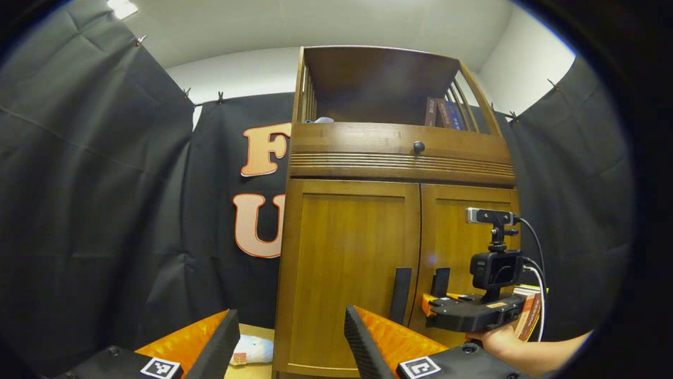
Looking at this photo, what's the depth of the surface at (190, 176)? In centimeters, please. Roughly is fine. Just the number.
101

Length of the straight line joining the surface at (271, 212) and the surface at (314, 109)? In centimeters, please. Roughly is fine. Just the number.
54

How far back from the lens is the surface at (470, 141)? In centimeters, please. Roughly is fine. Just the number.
51

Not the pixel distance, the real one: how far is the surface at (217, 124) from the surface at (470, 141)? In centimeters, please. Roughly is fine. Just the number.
127

